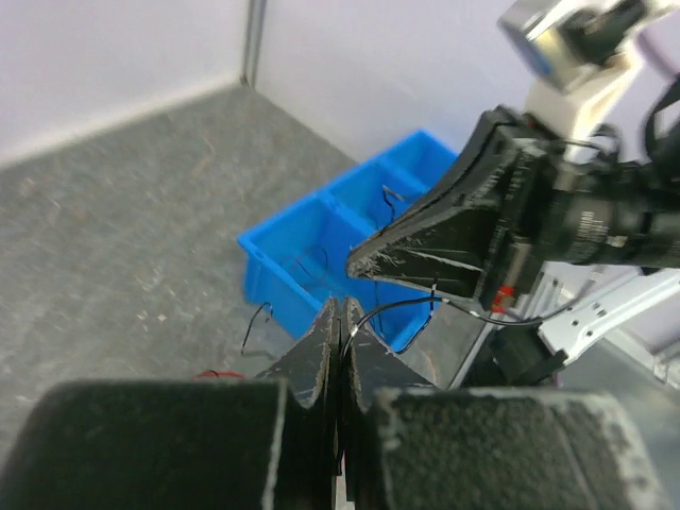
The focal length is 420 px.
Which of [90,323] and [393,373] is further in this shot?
[90,323]

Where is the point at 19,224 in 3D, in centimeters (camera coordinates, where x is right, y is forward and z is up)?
(-44.5, 56.1, 4.3)

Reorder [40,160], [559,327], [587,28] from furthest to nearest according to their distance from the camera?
[40,160]
[559,327]
[587,28]

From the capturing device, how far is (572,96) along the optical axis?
0.627ft

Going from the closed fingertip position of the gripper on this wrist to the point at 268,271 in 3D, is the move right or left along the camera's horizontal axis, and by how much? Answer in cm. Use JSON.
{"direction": "left", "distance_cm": 9.3}

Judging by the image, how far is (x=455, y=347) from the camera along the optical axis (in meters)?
0.641

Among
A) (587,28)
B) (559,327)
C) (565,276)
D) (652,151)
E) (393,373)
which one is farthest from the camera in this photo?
(565,276)

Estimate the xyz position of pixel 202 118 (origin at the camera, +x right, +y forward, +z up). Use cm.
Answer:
(-28.1, 80.9, 26.8)

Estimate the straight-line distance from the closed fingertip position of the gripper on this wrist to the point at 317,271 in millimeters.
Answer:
499

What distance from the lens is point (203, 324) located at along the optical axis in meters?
0.549

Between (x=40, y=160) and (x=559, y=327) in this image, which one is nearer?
(x=559, y=327)

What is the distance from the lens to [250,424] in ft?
0.104

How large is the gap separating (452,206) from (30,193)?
63.8 cm

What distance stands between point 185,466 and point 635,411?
2.702 feet

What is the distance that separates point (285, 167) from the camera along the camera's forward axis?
78.6cm

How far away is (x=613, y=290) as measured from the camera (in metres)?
0.471

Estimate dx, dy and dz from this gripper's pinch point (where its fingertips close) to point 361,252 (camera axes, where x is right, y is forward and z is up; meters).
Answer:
(0.011, 0.101, 0.022)

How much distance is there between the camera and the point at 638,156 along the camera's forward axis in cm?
61.6

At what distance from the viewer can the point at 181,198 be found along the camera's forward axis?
67.0cm

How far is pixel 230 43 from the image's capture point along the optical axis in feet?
2.833

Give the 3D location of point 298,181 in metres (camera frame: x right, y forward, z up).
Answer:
(-0.090, 0.773, 0.139)

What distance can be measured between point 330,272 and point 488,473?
24.45 inches

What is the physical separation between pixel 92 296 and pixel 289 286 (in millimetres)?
260

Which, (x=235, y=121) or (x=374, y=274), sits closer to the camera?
(x=374, y=274)

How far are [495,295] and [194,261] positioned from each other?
479 millimetres

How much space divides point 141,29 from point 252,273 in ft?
1.587

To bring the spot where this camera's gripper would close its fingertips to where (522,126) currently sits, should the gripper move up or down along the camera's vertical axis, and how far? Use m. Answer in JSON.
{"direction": "up", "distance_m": 0.085}
